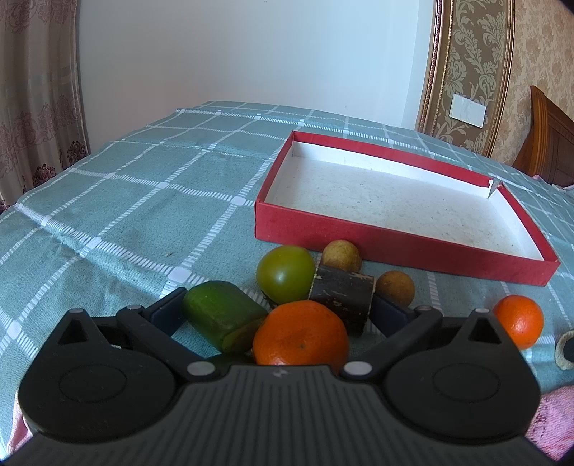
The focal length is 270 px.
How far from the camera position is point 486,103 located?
2.288 ft

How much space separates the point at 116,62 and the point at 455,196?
1046mm

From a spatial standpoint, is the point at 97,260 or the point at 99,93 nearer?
the point at 97,260

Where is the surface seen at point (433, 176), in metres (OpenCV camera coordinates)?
(0.214, -0.071, 0.323)

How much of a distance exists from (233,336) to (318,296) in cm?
4.8

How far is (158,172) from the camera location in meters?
0.293

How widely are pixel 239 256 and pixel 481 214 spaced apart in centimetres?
31.0

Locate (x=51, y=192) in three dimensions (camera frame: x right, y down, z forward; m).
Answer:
(-0.290, -0.044, 0.245)

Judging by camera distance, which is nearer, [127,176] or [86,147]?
[127,176]

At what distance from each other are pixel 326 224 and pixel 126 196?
0.678 ft

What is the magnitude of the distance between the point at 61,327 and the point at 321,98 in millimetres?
908

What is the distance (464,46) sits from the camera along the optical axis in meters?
0.586

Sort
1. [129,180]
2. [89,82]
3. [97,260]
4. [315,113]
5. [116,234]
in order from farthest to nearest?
[89,82]
[315,113]
[129,180]
[116,234]
[97,260]

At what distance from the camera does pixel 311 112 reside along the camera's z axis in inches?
24.29

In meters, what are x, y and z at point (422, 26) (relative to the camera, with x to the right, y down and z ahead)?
(0.481, -0.677, 0.610)

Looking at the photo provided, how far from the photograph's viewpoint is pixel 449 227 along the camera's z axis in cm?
24.6

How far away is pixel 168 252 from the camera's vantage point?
7.43 inches

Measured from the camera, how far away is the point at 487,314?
7.3 centimetres

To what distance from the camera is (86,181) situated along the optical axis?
10.67 inches

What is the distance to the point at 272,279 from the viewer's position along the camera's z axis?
0.147m

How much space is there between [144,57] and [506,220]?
1044mm

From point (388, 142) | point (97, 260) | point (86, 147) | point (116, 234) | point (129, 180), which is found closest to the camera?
point (97, 260)

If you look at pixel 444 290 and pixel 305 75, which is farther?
pixel 305 75
